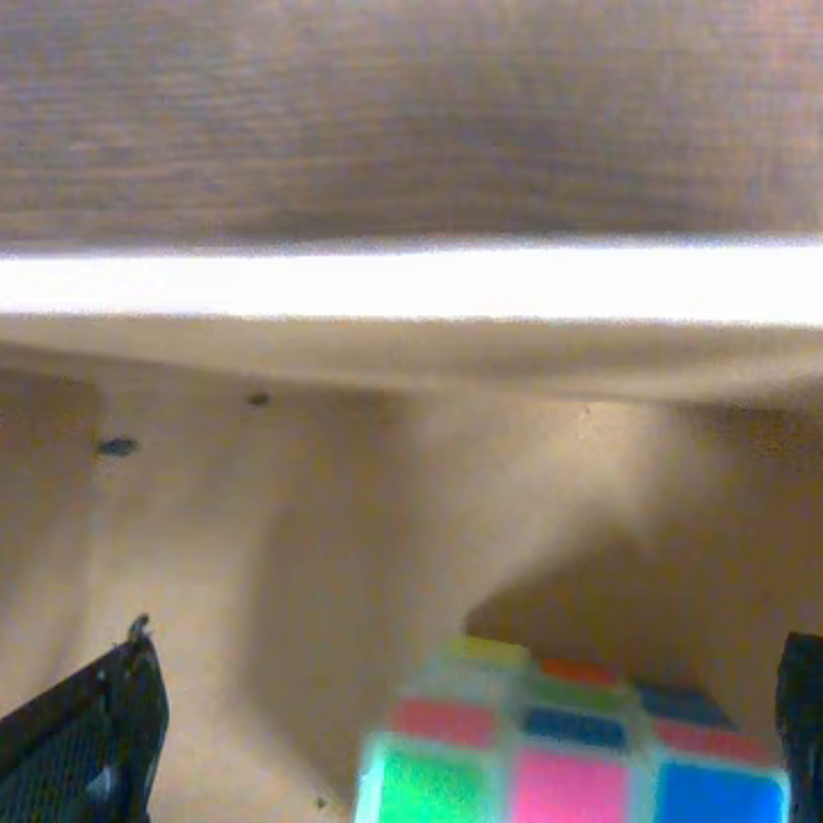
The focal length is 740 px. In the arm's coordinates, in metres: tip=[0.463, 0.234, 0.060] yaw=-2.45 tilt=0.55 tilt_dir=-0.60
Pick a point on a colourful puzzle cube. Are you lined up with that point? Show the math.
Colourful puzzle cube: pixel (531, 769)
Going straight down, the gripper lands at: (504, 600)
Error right in the image ≈ 0.009 m
Error up in the image ≈ -0.015 m
Image right, in the arm's axes = (cos(yaw), sin(yaw)) = (cos(-2.45), sin(-2.45)) = (-0.770, -0.638)
Image up, in the arm's axes = (-sin(yaw), cos(yaw)) = (0.638, -0.770)
Move = error right × image right + error up × image up = 0.009 × (-0.770, -0.638) + (-0.015) × (0.638, -0.770) = (-0.017, 0.006) m
Target = tip + move = (0.463, 0.234) + (-0.017, 0.006) = (0.446, 0.240) m
Length of the move = √((-0.017)² + 0.006²) = 0.018 m
Lined up (within 0.02 m)? 0.018 < 0.02, so yes
